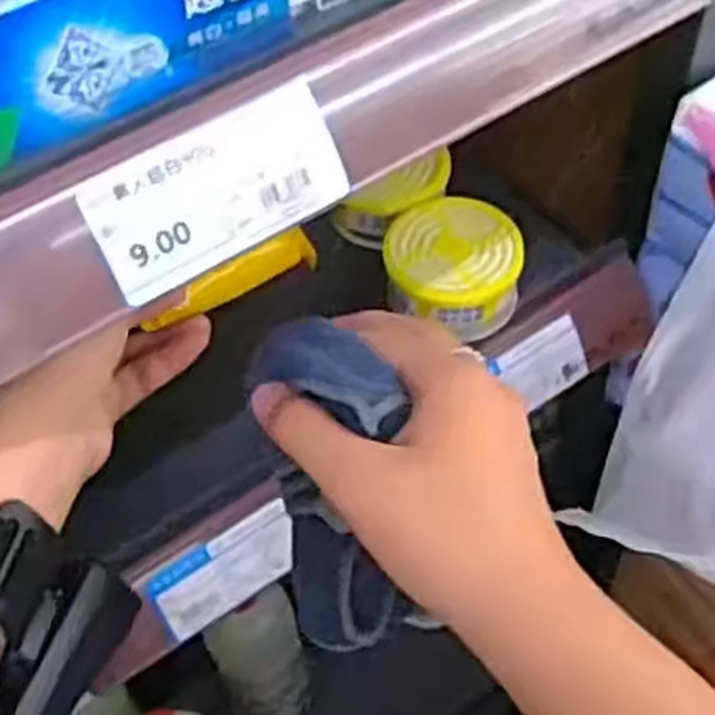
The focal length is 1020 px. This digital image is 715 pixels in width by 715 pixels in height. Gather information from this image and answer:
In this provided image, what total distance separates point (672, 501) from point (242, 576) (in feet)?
0.661

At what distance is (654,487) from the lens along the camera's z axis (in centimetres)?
39.2

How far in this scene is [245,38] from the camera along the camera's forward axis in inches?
11.72

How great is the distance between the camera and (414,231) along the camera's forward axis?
20.15 inches

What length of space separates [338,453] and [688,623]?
0.387 meters

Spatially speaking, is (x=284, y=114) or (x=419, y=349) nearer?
(x=284, y=114)

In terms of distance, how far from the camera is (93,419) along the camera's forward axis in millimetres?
377

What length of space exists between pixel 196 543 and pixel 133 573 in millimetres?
31

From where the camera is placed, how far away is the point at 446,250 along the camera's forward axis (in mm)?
508

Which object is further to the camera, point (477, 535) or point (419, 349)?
point (419, 349)

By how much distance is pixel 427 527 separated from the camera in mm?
317

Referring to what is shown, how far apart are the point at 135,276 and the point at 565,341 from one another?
0.296 m

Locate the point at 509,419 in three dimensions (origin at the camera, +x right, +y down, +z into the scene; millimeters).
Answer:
(50, 20, 342)

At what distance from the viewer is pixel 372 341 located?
368mm

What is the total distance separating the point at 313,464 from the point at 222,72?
5.10 inches

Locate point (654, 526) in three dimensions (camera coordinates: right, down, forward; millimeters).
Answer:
(108, 60, 387)

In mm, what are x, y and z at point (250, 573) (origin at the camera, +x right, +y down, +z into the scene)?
(-50, 99, 487)

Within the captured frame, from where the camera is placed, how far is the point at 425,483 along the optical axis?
323 millimetres

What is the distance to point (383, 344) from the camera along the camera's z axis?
367 mm
